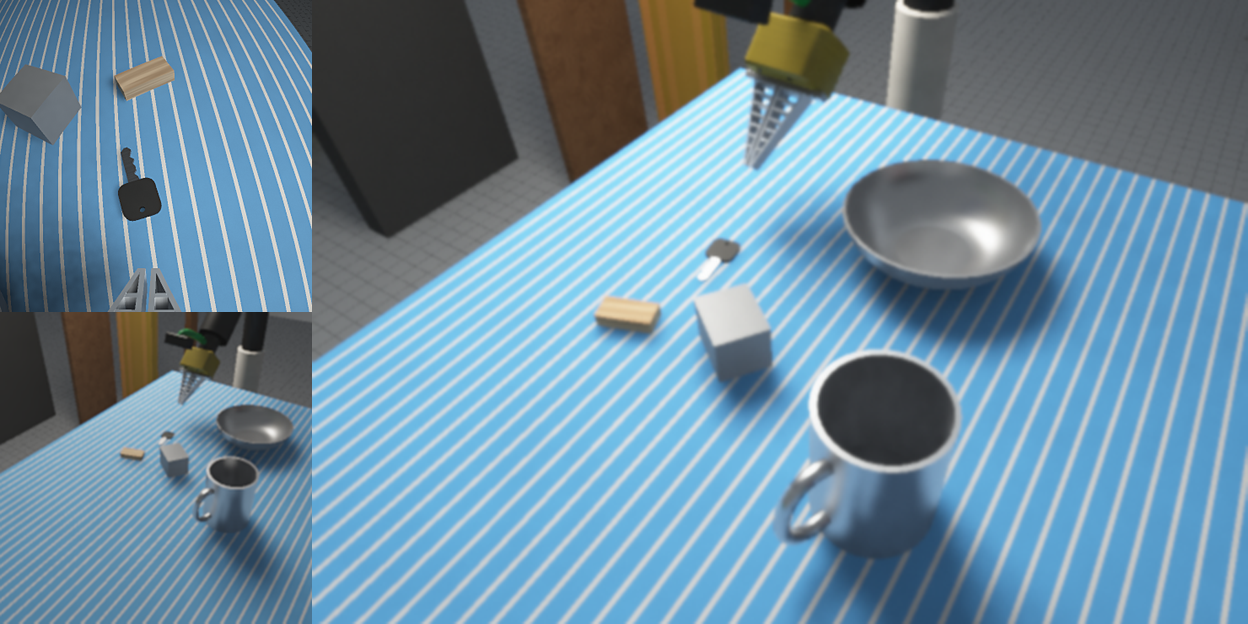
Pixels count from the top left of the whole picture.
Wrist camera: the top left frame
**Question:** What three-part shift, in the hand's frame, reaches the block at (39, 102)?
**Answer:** 87 mm left, 74 mm up, 96 mm forward

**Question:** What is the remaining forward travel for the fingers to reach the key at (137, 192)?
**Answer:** 79 mm

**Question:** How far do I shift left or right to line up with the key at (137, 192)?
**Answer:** 12 mm left

